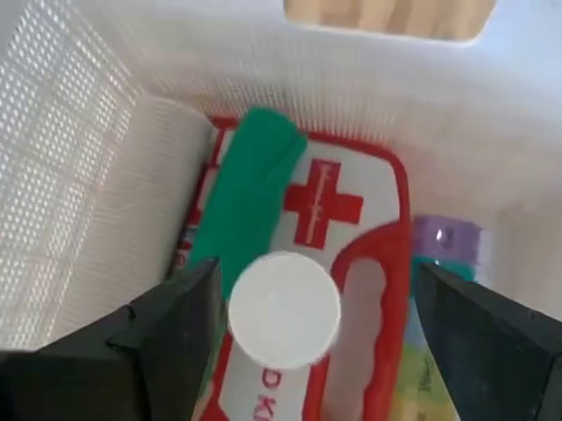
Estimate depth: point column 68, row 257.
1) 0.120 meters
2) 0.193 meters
2

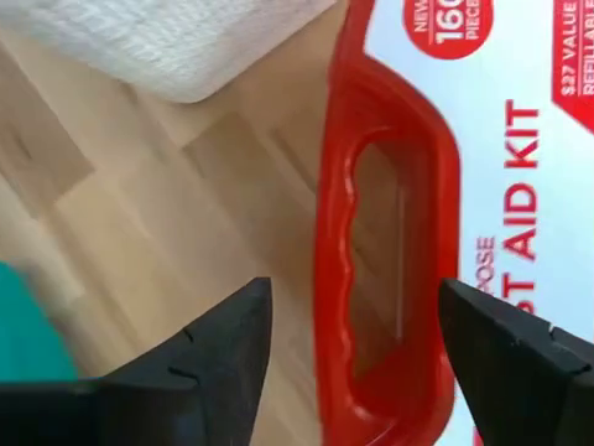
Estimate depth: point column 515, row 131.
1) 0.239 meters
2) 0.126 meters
2

